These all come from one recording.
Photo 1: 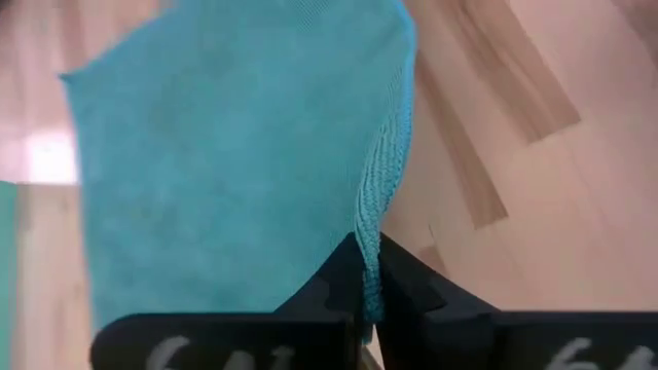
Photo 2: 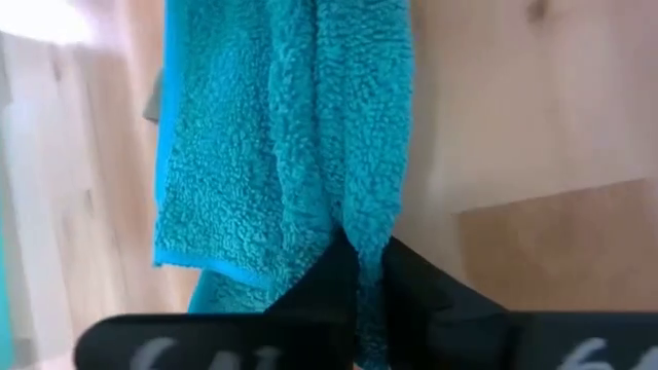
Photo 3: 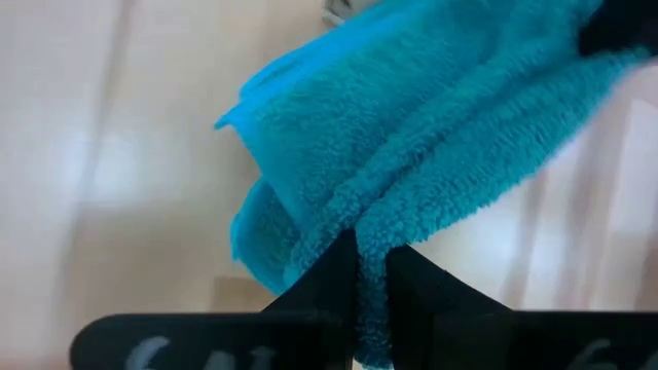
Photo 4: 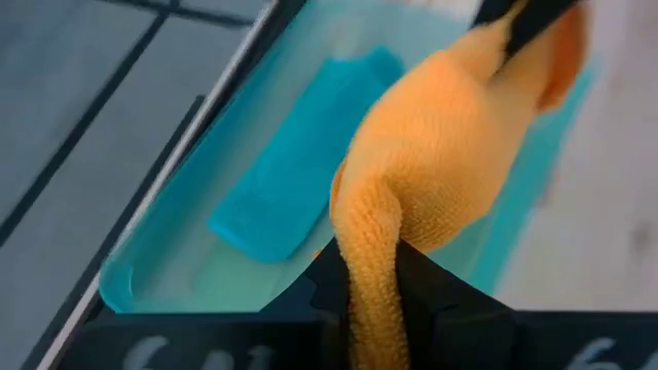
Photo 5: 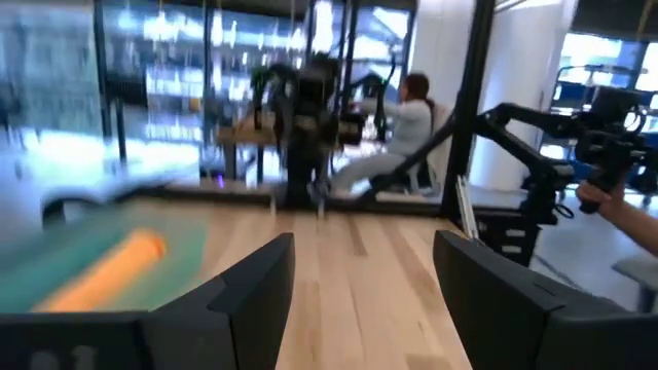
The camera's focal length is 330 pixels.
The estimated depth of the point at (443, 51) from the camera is 355.8 cm.
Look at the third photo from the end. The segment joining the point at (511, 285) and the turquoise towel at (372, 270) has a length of 10.4 cm.
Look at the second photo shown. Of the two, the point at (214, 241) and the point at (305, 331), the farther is the point at (214, 241).
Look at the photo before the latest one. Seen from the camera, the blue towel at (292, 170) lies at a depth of 23.4 cm.
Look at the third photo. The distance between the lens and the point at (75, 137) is 10.9 cm.
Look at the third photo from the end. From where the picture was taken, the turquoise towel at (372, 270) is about 8.7 cm away.
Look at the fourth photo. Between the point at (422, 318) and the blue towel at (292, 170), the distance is 18.1 cm.
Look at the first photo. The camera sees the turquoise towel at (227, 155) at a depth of 22.3 cm.
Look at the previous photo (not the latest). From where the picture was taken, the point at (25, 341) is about 76.3 cm away.
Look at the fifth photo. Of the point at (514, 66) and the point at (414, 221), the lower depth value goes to the point at (414, 221).
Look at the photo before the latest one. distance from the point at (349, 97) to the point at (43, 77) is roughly 135.8 cm
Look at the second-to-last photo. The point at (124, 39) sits 113.1 cm from the camera.
